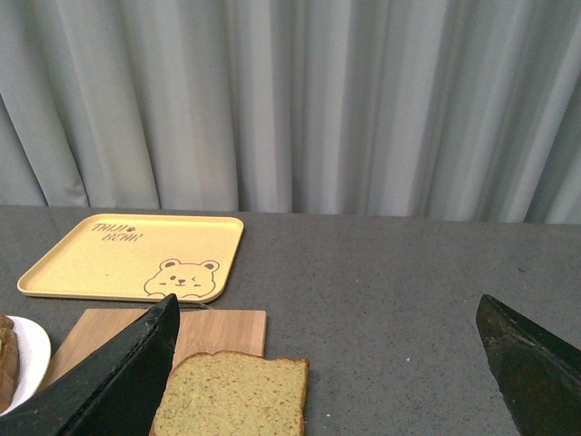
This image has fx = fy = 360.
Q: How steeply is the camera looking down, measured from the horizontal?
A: 29 deg
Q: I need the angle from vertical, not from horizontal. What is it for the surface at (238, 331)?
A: 88 deg
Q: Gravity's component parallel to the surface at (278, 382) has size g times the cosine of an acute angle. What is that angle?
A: 87 deg
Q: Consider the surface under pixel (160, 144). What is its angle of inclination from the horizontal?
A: 89 deg
